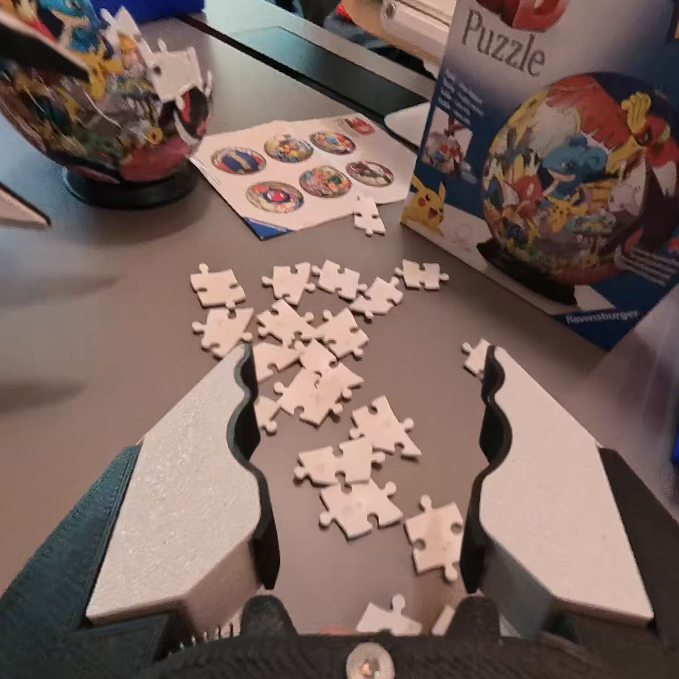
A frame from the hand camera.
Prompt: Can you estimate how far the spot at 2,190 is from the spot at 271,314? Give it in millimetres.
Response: About 135 mm.

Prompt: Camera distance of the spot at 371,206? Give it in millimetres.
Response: About 358 mm.

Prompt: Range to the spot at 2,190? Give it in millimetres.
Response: About 168 mm.

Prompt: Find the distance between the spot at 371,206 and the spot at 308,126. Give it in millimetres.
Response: About 145 mm.

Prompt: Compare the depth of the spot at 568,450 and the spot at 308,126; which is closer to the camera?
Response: The spot at 568,450.

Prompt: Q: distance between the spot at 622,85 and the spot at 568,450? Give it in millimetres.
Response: About 222 mm.

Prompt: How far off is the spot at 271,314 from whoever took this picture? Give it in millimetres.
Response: About 269 mm.

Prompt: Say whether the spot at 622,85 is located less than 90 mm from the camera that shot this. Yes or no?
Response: No.

